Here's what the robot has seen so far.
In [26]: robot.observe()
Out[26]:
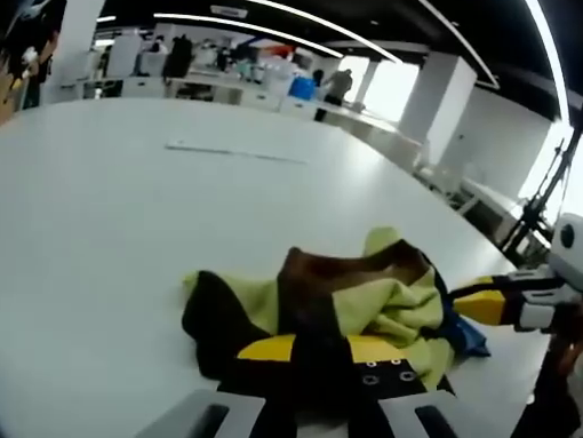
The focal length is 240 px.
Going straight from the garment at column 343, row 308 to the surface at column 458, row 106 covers 4.67 m.
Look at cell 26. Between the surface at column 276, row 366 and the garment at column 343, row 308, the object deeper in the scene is the garment at column 343, row 308.
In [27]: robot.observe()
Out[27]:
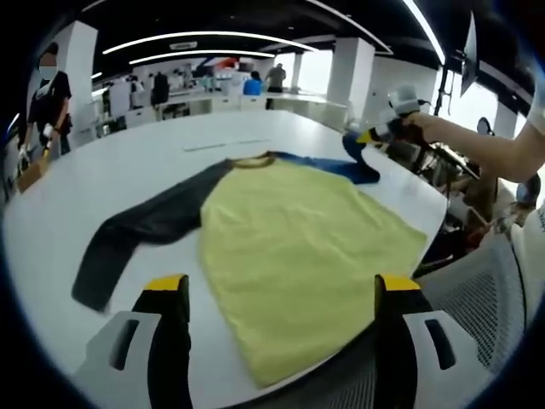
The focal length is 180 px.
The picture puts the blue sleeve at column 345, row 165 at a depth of 0.48 m.
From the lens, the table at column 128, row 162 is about 0.40 m away.
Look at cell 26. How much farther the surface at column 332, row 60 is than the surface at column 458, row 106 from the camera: 2.15 m.
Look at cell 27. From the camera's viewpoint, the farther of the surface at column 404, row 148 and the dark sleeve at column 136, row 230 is the surface at column 404, row 148.
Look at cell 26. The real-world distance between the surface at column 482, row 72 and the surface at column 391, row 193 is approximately 4.57 m.
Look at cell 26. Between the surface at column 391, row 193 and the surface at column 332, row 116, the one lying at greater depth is the surface at column 332, row 116.
